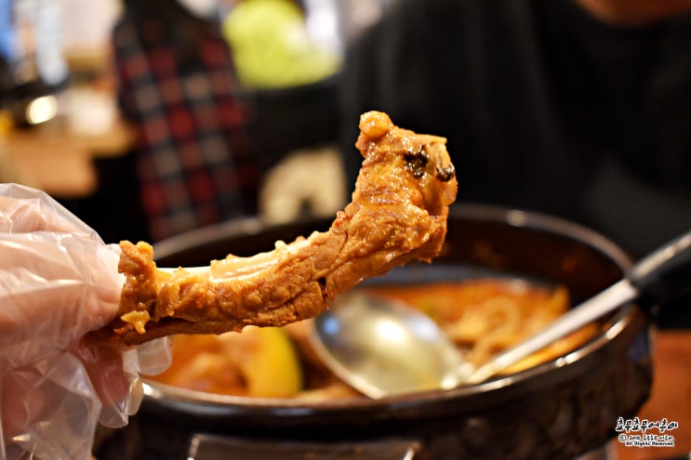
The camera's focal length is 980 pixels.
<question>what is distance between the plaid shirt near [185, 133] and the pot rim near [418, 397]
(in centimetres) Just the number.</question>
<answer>130.6</answer>
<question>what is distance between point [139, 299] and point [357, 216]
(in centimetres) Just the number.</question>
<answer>10.9</answer>
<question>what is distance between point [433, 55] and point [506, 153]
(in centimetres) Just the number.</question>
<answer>17.3</answer>
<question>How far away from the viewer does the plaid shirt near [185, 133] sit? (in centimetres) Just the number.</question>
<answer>173.7</answer>
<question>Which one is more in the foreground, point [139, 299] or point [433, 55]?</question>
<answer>point [139, 299]</answer>
